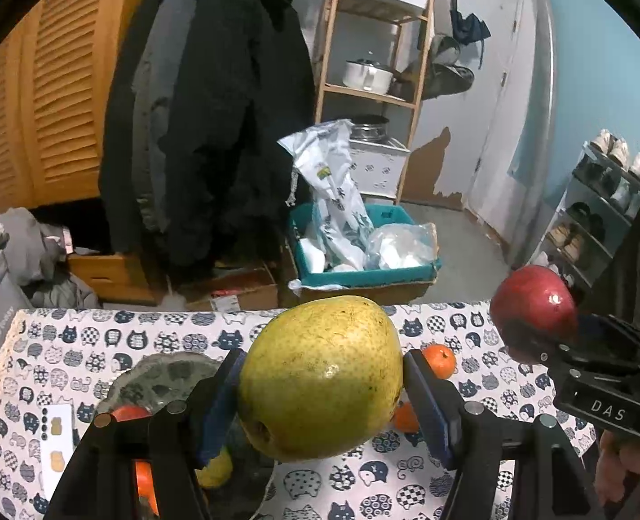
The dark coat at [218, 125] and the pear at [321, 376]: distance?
51.1 cm.
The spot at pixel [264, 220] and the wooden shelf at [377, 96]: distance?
47.6 cm.
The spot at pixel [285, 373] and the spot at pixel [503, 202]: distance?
196.6 cm.
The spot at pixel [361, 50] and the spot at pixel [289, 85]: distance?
50.9 cm.
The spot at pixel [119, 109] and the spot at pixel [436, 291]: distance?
127.5 cm.
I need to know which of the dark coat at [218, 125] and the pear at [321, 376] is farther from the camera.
The dark coat.
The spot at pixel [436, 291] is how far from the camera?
113.7 cm.
